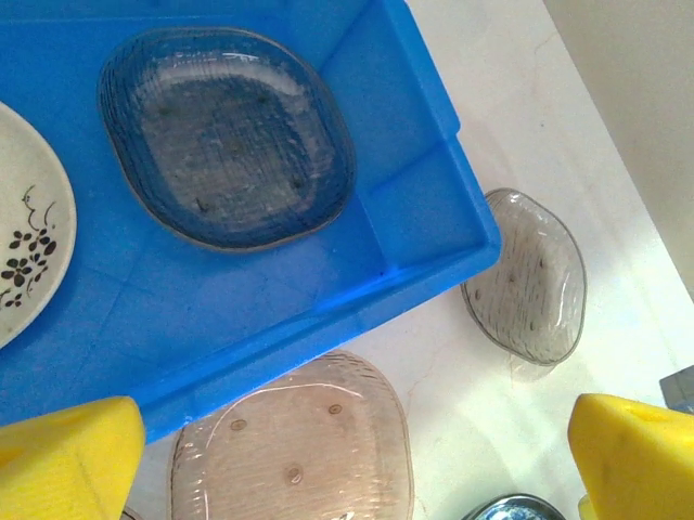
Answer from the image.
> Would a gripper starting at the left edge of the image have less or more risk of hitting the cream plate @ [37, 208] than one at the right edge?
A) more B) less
A) more
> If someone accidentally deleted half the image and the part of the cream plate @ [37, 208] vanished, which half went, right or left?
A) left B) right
A) left
